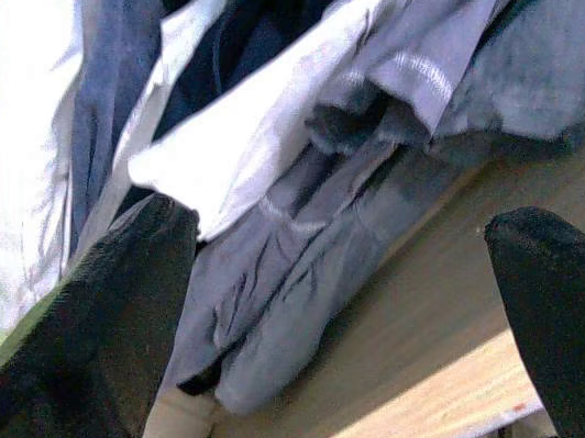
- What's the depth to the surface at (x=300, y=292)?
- Roughly 412 millimeters from the viewpoint.
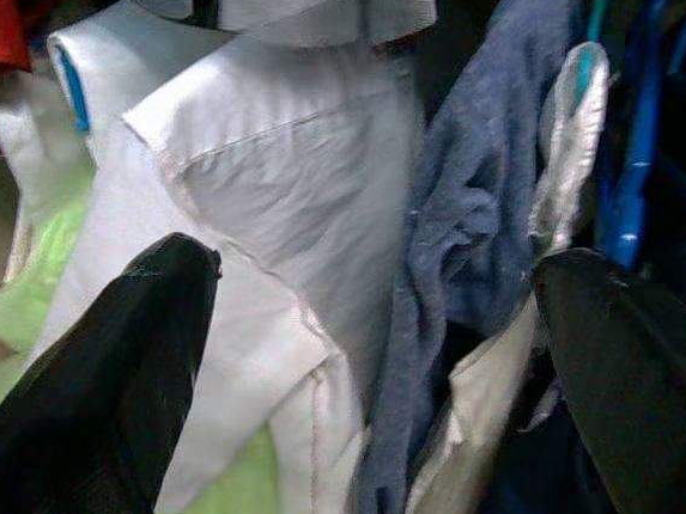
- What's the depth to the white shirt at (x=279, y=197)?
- Roughly 279 millimeters from the viewpoint.
